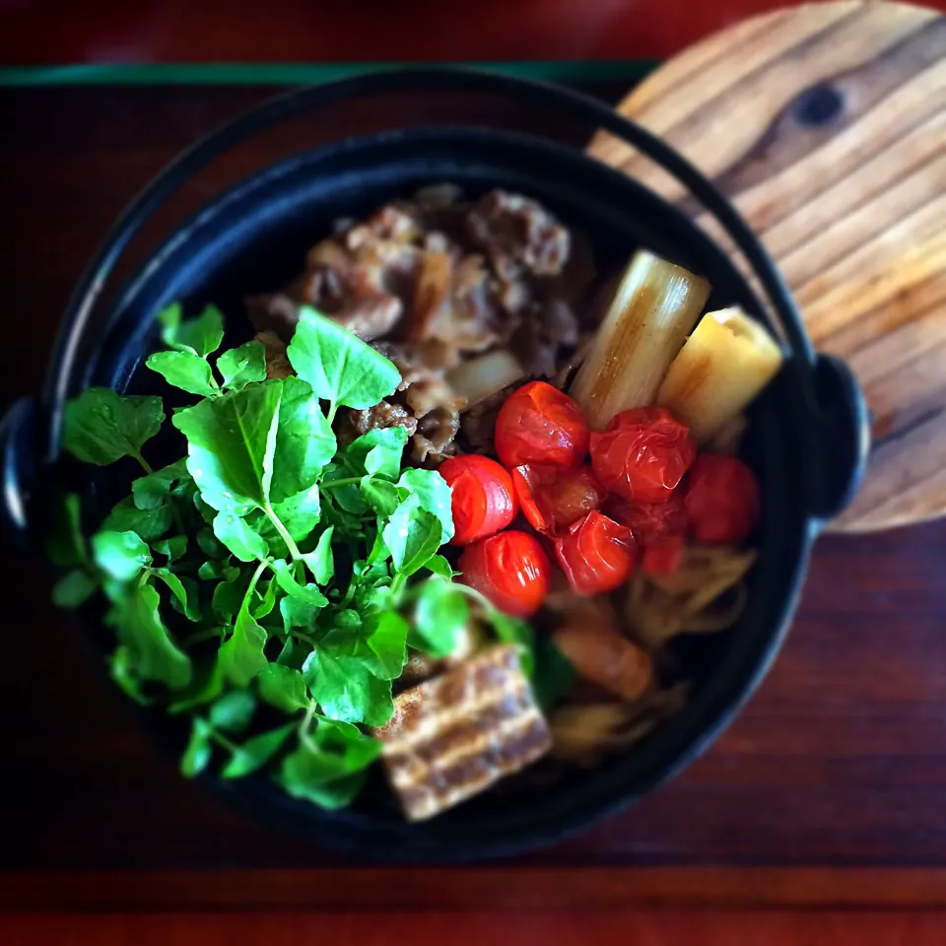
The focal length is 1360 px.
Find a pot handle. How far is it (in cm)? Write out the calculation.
Pixel: (408, 84)
Opposite edges: (112, 226), (704, 178)
Apparent span = sqrt((704 - 112)^2 + (226 - 178)^2) = 594 px
Real span ≈ 19.3 cm
Distance = focal length * real span / apparent span = 1360 * 19.3 / 594 = 44.2 cm
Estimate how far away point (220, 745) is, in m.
0.44
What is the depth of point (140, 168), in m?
0.62
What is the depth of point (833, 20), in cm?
58.1
